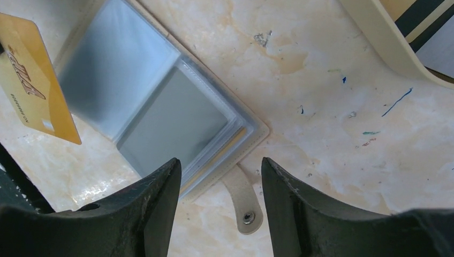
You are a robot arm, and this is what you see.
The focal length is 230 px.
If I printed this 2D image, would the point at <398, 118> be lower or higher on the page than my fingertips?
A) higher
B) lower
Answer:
A
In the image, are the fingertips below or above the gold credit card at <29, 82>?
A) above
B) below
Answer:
B
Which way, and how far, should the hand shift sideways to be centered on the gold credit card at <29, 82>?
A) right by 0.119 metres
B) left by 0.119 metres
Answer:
B
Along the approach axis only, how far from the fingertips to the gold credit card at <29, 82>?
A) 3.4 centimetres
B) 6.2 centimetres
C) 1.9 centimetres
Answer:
A
